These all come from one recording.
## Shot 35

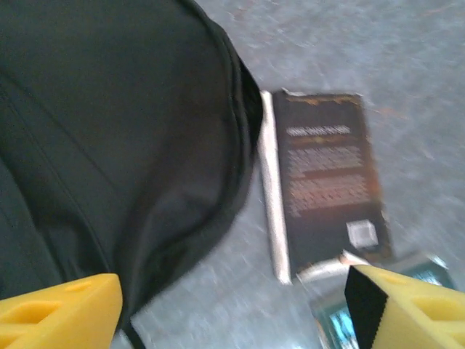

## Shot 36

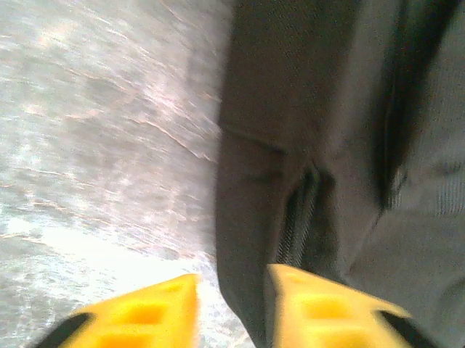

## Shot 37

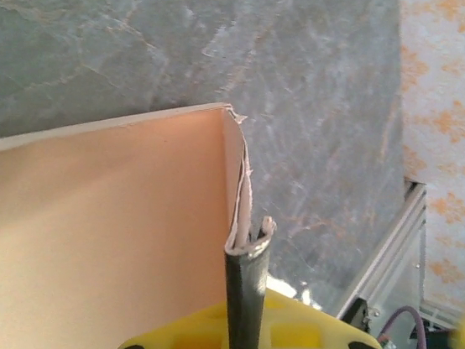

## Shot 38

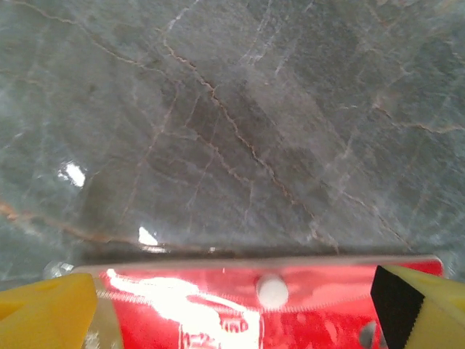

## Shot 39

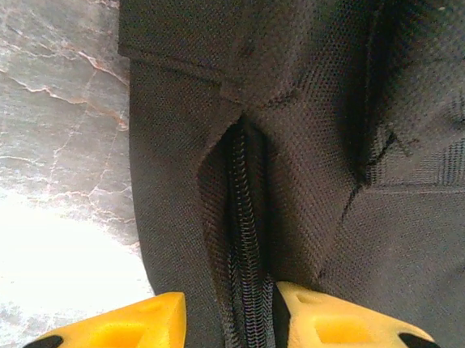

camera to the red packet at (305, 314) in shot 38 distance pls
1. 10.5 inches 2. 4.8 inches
2.
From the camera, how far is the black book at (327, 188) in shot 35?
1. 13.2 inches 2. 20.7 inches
1.
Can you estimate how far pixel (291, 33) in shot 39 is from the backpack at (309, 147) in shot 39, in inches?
1.1 inches.
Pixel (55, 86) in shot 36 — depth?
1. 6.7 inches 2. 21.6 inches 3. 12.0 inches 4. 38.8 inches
1.
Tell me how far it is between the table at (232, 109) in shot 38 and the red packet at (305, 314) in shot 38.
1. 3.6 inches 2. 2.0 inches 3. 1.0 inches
1.
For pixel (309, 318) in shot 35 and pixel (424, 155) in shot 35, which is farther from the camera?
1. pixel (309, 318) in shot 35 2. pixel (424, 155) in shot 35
2.
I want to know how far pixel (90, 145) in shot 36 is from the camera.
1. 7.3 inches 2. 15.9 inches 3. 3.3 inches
1.
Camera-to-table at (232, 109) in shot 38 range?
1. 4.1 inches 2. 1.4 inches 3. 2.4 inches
1.
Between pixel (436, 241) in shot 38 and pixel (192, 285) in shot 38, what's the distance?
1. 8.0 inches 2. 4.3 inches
2.
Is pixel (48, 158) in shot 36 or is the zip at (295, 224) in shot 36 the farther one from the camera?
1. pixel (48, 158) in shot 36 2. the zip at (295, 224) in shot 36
1.
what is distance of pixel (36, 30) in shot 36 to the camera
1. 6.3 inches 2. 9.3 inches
1.
